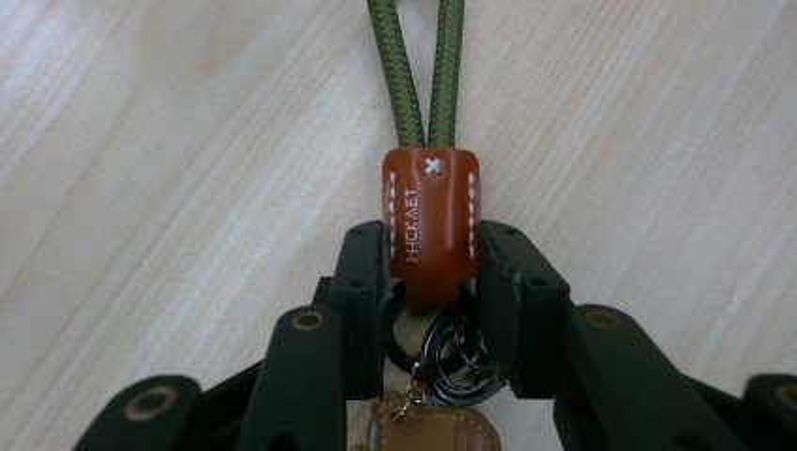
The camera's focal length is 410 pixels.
longest dimension the tan leather charm at (429, 173)
(Unit: centimetres) No need to be exact.
It measures roughly 3 cm.
Along the viewing direction, how far away is the tan leather tag at (438, 427) (centimetres)? No need to be exact.
Looks like 9 cm.
Jaw opening for the tan leather charm at (429, 173) (centimetres)? No need to be exact.
Looks like 2 cm.
What is the distance between the camera and the tan leather charm at (429, 173) (centimetres)? No need to be exact.
Depth: 8 cm.
Report the point-to-point distance between the tan leather tag at (438, 427) and the tan leather charm at (429, 173). (Unit: centimetres) No need to be exact.
5 cm
